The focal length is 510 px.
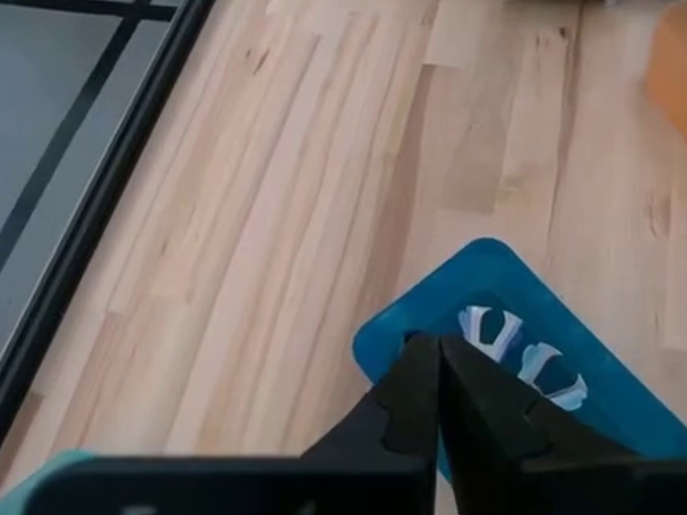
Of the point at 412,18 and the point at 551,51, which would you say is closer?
the point at 551,51

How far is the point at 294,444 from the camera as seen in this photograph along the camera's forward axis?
37.5 centimetres

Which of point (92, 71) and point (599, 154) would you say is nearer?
point (599, 154)

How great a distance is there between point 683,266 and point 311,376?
0.30 m

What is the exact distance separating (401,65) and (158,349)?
1.116 ft

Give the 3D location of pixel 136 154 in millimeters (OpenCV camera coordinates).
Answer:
(-197, -99, 514)

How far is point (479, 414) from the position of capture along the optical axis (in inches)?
2.70

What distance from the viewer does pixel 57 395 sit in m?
0.43

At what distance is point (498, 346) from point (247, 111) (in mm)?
329

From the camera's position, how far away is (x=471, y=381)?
7.8 centimetres

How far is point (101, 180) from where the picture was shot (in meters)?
0.49

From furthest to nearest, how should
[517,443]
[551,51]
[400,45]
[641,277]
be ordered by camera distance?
1. [400,45]
2. [551,51]
3. [641,277]
4. [517,443]

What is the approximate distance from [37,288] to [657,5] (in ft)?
2.04

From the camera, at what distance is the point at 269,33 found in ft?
1.80

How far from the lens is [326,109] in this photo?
19.45 inches

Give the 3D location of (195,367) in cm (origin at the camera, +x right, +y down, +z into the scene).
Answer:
(-11.6, 8.7, 41.5)

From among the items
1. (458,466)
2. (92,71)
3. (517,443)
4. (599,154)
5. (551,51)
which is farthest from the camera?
(92,71)

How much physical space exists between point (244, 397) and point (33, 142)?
5.686 feet

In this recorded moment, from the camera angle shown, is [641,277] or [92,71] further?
[92,71]

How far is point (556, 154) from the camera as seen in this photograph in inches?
16.82

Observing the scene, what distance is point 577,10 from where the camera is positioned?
483mm

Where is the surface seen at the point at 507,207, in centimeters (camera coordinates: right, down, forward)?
(13.7, -4.1, 41.7)

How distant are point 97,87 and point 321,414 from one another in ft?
5.88
